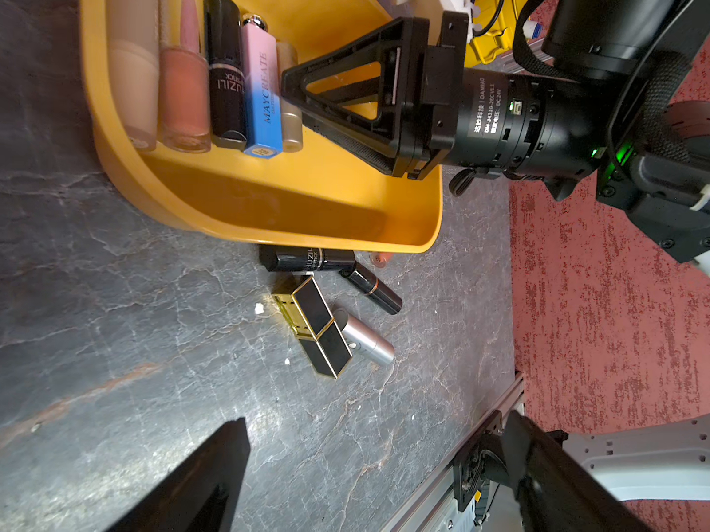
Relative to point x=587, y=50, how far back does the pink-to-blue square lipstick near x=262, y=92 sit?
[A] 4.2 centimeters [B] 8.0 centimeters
A
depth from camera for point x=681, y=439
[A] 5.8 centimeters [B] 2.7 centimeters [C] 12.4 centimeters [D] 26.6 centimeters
D
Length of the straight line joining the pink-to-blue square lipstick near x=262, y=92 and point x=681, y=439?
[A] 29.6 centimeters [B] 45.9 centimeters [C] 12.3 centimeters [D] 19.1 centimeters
B
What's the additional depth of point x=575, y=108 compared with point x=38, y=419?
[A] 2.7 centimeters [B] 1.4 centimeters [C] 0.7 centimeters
A
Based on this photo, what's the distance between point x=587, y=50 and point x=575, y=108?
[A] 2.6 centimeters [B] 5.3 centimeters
A
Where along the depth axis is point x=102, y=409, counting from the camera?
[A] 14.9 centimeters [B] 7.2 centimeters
A
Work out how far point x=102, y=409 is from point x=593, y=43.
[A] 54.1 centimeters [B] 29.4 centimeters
B
